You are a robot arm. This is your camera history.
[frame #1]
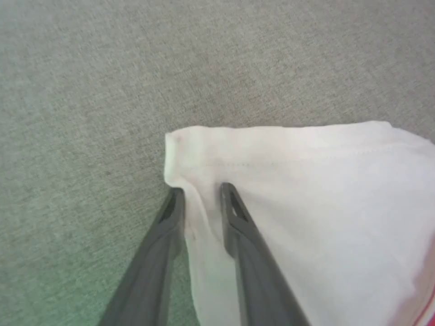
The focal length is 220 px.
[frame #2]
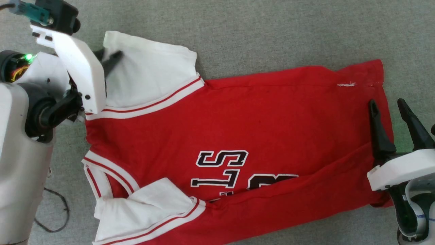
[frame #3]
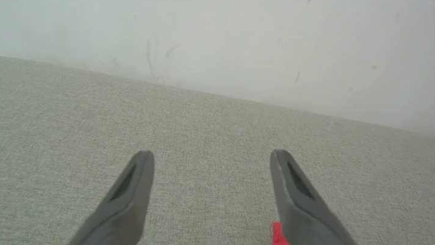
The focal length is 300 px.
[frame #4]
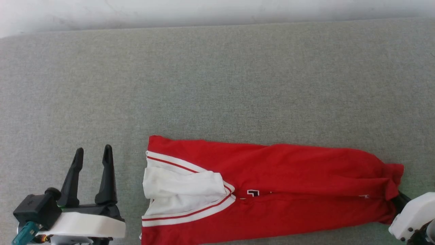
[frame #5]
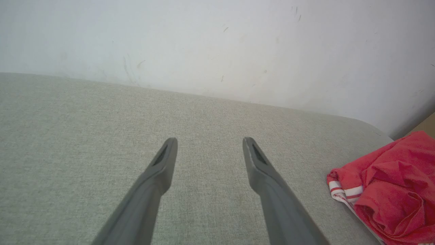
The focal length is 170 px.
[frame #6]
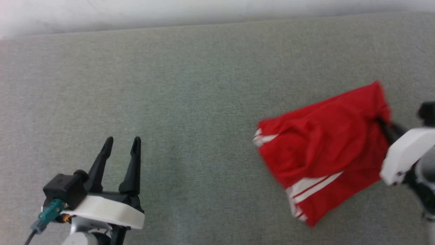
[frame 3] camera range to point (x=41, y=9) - 48.6 cm.
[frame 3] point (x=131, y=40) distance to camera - 51.3 cm.
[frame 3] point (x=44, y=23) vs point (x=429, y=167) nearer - Point (x=429, y=167).
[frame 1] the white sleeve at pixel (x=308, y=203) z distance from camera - 11.5 cm.
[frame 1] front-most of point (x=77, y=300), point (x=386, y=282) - Point (x=77, y=300).
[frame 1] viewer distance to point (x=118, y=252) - 9.6 cm.
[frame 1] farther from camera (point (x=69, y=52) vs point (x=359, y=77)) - Point (x=359, y=77).
